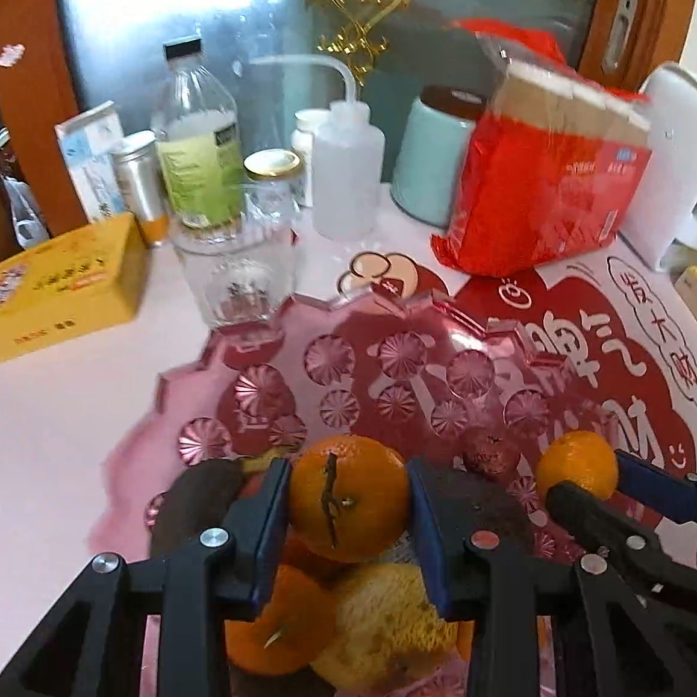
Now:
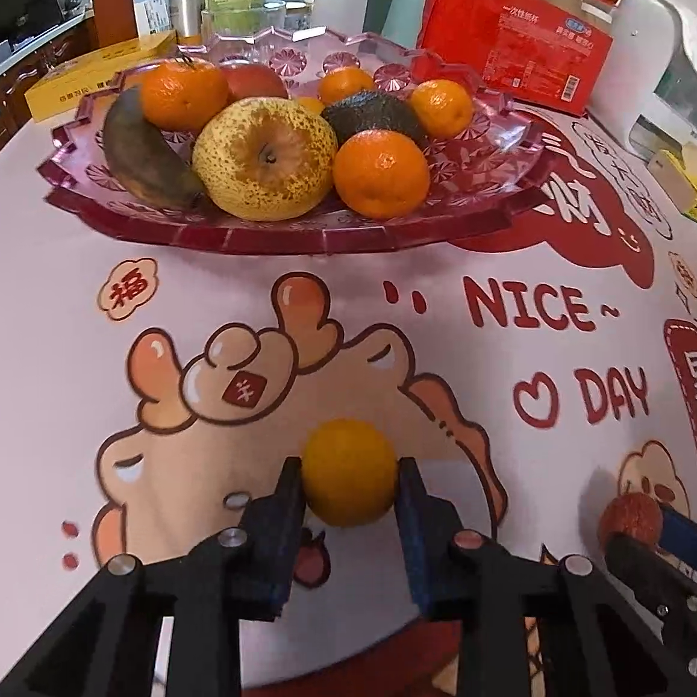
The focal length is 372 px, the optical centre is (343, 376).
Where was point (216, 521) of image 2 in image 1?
out of view
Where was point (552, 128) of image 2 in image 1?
[598, 297]
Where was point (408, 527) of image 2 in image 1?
on the gripper
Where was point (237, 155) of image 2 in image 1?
[375, 688]
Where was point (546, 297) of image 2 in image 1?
hidden
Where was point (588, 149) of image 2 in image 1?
[632, 311]
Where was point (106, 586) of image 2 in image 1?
on the gripper
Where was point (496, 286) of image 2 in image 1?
hidden
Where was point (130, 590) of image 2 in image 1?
on the gripper
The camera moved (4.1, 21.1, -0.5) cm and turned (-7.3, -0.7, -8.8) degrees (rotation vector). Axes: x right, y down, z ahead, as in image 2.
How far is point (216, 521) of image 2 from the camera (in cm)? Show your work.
Match in image 1: out of view, so can't triangulate
Depth ≈ 12.8 cm
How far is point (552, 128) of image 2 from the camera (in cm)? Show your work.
Match in image 1: (598, 297)
Lens distortion: too large to triangulate
Depth ≈ 31.3 cm
